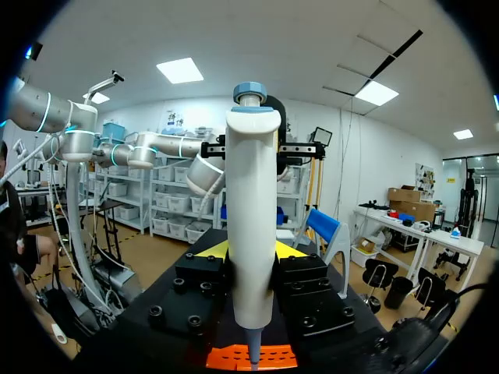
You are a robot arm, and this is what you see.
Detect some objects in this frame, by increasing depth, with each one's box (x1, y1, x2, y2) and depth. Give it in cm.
- blue chair: [293, 209, 350, 299], 38.1 cm
- cardboard box: [358, 238, 375, 253], 184.1 cm
- white storage bin: [351, 245, 377, 268], 187.0 cm
- white storage bin: [186, 221, 211, 244], 210.5 cm
- white storage bin: [277, 177, 298, 194], 213.4 cm
- white storage bin: [168, 193, 190, 213], 215.2 cm
- white storage bin: [168, 217, 192, 239], 220.5 cm
- white storage bin: [190, 196, 214, 214], 227.1 cm
- white storage bin: [154, 192, 171, 208], 228.7 cm
- white storage bin: [175, 167, 189, 183], 230.6 cm
- white storage bin: [108, 165, 128, 175], 232.2 cm
- white storage bin: [157, 167, 174, 182], 232.5 cm
- white storage bin: [108, 182, 127, 196], 234.8 cm
- white storage bin: [119, 206, 140, 221], 242.9 cm

